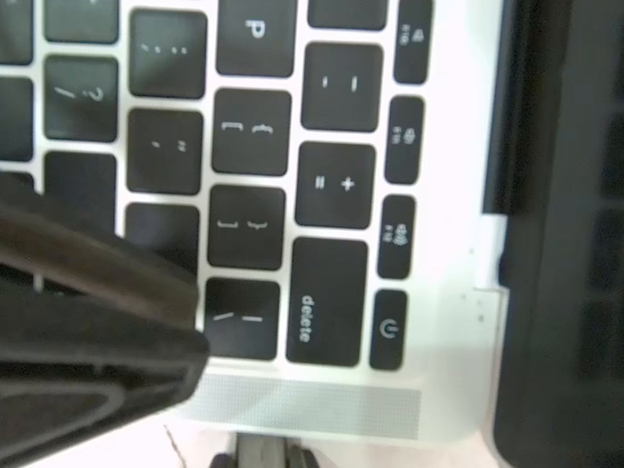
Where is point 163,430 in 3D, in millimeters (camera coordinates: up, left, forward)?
(-45, 37, 88)

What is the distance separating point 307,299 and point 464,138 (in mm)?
44

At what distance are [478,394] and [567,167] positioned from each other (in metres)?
0.048

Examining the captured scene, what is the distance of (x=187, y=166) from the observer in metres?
0.078

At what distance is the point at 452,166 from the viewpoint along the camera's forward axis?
8.4cm

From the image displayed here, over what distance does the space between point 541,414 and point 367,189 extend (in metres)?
0.057

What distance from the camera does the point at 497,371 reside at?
0.089 metres

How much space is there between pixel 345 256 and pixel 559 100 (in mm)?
48

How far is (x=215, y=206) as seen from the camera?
80 millimetres

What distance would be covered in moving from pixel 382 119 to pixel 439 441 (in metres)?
0.069

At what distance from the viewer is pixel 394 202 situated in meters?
0.083

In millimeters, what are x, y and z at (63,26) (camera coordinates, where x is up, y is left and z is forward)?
(39, 51, 74)

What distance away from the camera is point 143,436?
8.8cm

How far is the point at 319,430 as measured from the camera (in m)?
0.088

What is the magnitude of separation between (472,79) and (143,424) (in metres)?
0.102

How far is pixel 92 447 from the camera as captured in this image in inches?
3.40

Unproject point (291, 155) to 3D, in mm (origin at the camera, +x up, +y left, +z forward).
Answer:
(15, 5, 81)

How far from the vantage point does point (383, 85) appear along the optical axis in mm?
81
